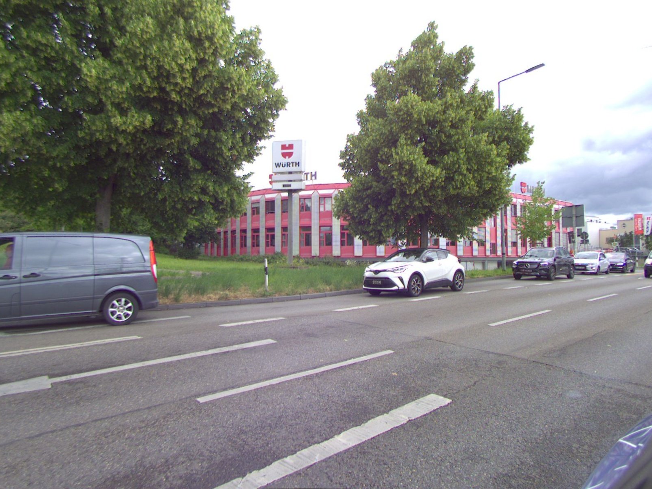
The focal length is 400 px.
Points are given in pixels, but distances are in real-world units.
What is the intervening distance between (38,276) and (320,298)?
7306mm

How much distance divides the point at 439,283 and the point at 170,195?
8.83 meters

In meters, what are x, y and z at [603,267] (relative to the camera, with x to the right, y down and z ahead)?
(17.65, 1.38, 26.64)

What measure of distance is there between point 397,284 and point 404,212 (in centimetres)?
833

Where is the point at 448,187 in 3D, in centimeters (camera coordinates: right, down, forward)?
(523, -233, 1753)

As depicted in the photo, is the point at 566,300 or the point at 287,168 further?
the point at 287,168

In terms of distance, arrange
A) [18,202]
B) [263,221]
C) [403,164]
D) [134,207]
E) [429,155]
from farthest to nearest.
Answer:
[263,221] > [429,155] > [403,164] > [134,207] > [18,202]

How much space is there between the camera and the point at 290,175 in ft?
88.1

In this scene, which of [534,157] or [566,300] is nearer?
[566,300]

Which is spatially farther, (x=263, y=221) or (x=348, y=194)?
(x=263, y=221)

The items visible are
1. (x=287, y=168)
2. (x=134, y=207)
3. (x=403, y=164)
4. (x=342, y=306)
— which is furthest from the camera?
(x=287, y=168)

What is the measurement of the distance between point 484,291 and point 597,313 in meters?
4.22

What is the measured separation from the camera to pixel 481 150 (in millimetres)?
17302

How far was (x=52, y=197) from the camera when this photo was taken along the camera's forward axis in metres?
11.4

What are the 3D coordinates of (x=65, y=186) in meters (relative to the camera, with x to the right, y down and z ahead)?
(-7.76, -1.66, 11.69)

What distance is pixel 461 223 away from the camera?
2154cm

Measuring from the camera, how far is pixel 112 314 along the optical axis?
7.78m

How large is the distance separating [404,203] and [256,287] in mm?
8189

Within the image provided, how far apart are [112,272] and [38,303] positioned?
132 cm

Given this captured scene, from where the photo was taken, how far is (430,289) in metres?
14.4

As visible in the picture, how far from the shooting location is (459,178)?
17158 mm

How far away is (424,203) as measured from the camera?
18850mm

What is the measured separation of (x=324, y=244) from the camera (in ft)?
132
